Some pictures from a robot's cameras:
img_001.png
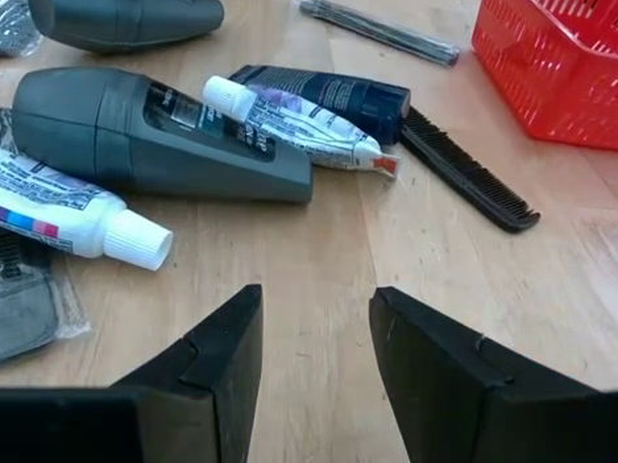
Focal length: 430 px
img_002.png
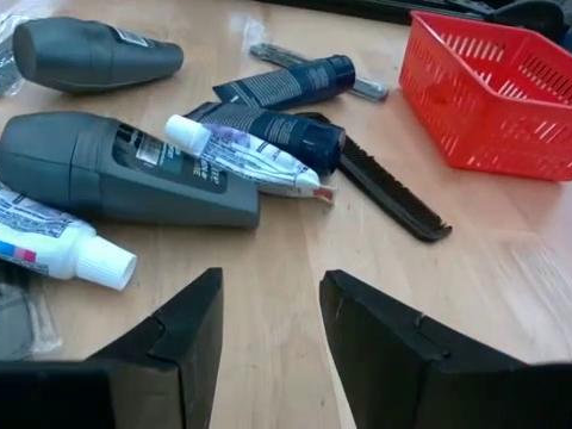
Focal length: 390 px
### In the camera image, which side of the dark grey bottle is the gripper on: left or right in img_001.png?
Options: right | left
right

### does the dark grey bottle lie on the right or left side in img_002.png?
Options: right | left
left

